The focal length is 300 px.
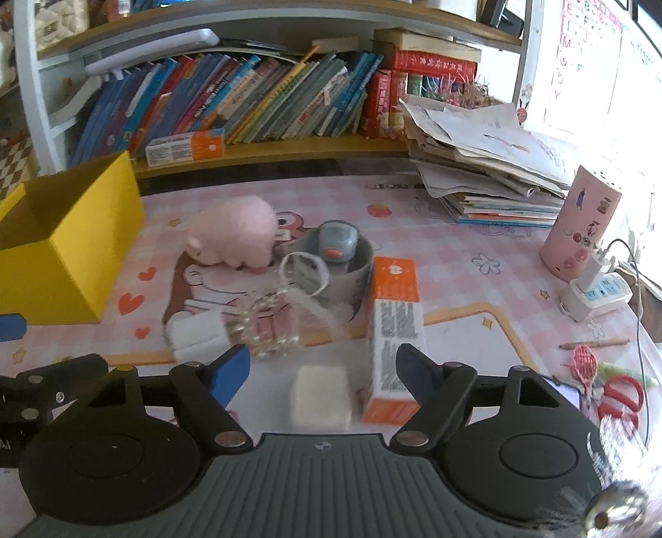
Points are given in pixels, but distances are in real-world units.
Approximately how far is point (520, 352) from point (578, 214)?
21.6 centimetres

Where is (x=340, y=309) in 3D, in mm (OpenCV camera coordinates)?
(20, 34, 310)

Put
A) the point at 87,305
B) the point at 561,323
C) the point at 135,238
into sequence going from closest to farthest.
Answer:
the point at 87,305 → the point at 561,323 → the point at 135,238

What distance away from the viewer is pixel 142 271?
0.341m

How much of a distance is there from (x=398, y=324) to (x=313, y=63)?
48.7cm

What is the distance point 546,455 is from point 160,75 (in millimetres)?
638

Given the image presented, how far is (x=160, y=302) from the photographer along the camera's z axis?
30.7cm

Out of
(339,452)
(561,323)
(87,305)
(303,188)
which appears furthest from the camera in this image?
(303,188)

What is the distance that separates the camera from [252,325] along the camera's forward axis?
0.292 m

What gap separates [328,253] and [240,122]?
1.244ft

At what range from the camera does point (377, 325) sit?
233 millimetres

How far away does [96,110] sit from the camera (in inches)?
16.45

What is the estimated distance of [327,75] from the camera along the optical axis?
48.6cm

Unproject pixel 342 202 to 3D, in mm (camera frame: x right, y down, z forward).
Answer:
(34, -113, 466)

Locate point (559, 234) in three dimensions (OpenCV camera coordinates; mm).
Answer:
(346, -60, 345)

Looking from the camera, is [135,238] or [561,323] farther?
[135,238]

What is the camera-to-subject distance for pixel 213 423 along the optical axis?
61 millimetres

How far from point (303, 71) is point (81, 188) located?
428 millimetres

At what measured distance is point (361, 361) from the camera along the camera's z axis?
0.882 feet

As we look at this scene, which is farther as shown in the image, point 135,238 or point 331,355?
point 135,238

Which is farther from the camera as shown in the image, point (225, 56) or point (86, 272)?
point (225, 56)

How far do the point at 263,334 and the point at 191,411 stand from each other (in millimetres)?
223

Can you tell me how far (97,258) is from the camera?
0.282m
